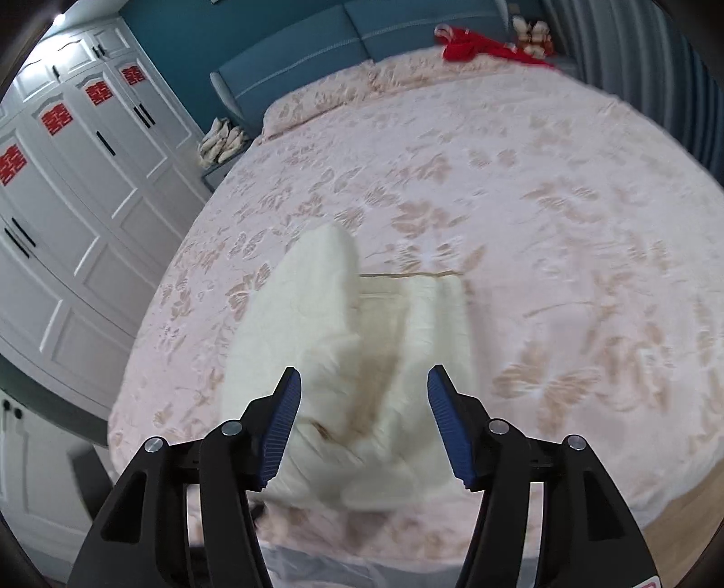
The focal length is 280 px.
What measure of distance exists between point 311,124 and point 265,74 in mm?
673

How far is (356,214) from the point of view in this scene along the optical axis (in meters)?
0.523

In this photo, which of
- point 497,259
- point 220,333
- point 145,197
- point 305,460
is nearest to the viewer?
point 305,460

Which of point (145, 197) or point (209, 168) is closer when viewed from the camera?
point (145, 197)

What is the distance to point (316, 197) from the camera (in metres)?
0.634

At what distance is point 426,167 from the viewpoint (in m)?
0.533

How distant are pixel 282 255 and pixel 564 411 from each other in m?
0.537

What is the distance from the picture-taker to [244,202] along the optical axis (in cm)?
82.6

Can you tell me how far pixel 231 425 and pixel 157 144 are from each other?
2.108m

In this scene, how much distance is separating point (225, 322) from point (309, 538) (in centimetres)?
41.5

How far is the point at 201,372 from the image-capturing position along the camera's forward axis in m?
0.451

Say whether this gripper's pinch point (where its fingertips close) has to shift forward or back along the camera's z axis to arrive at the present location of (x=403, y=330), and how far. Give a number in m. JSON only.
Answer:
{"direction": "forward", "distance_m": 0.115}

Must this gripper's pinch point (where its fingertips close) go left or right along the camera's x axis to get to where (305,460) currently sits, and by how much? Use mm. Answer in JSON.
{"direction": "left", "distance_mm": 43}

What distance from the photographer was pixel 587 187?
1.132ft

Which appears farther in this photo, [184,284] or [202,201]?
[202,201]

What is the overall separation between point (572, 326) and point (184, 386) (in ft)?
2.048

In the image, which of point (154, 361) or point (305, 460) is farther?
point (154, 361)

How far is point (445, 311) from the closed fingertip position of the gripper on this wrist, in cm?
15.4

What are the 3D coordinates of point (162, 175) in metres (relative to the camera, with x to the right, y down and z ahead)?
(-1.302, -0.841, 1.335)

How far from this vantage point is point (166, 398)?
17.58 inches

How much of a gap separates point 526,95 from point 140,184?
1.964 m

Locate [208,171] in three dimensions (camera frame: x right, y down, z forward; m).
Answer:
(-1.123, -0.969, 1.656)

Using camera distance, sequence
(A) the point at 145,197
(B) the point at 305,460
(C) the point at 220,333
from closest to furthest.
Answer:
(B) the point at 305,460, (C) the point at 220,333, (A) the point at 145,197

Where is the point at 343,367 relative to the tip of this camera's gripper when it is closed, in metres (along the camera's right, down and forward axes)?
(-0.015, 0.008, 0.068)

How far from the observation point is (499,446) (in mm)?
68

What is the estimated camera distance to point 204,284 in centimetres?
62.3

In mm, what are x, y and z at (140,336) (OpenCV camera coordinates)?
(-667, 94, 643)
